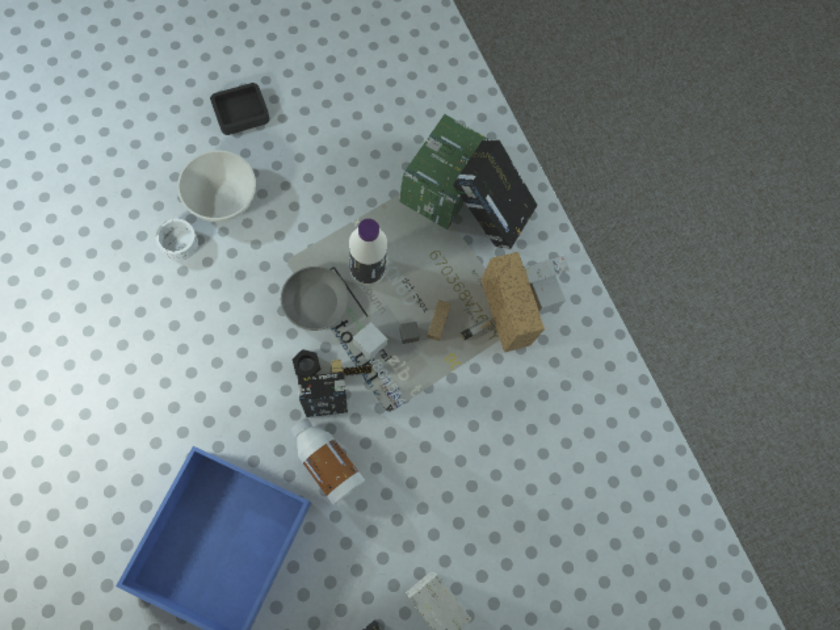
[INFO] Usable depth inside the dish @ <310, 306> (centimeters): 2.0 cm
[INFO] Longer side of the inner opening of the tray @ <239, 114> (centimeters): 7.1 cm
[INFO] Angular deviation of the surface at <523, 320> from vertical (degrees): 90 deg
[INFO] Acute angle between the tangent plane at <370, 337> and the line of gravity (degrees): 90 deg
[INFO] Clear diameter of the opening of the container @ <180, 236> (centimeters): 5.1 cm
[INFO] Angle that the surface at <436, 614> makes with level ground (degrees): 0 deg
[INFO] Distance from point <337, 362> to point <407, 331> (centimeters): 11.8 cm
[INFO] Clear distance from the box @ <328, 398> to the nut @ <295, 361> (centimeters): 2.5 cm
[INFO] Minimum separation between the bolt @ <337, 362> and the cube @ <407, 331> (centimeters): 6.1 cm
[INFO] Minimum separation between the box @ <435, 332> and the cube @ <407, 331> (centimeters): 1.4 cm
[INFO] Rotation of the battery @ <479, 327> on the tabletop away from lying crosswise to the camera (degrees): 30 deg
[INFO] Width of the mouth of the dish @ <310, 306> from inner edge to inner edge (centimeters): 10.0 cm
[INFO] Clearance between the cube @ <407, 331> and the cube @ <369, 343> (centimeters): 2.4 cm
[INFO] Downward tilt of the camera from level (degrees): 72 deg
